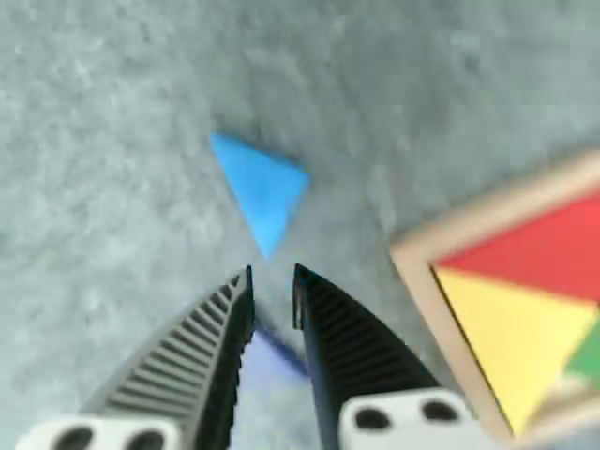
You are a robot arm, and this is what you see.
> Figure out whether the spot at pixel (547, 174) or the spot at pixel (586, 430) is nearer the camera.
The spot at pixel (547, 174).
> What is the depth value of the spot at pixel (351, 52), in mm?
Approx. 132 millimeters.
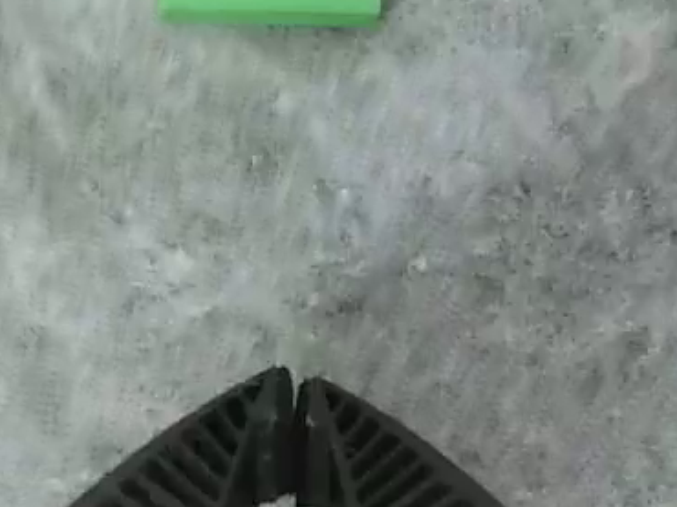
> What is the depth value of the spot at pixel (291, 138), in mm?
Approx. 139 millimeters.
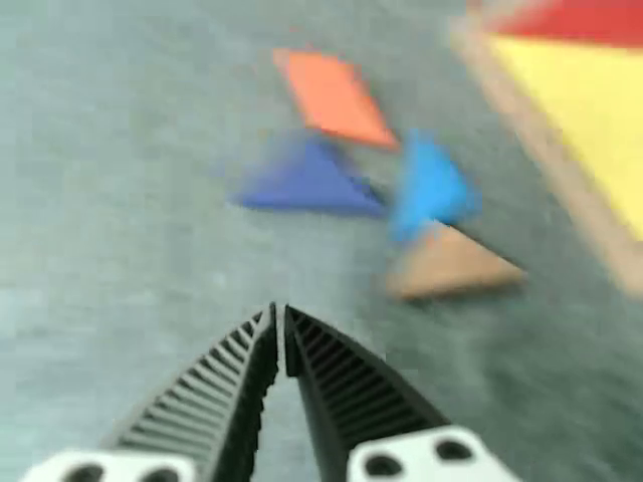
> What is the depth value of the spot at pixel (546, 369), in mm?
Approx. 142 millimeters.
